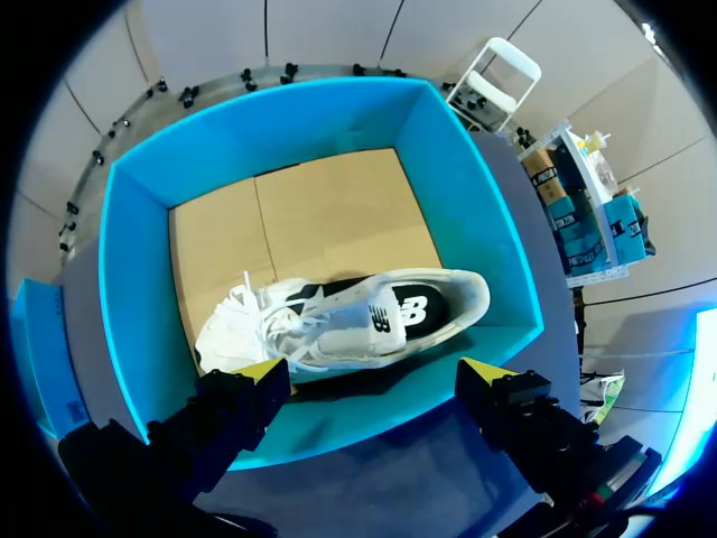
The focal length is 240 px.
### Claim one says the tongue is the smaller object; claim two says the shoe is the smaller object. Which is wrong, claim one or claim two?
claim two

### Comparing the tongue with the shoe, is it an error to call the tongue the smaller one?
no

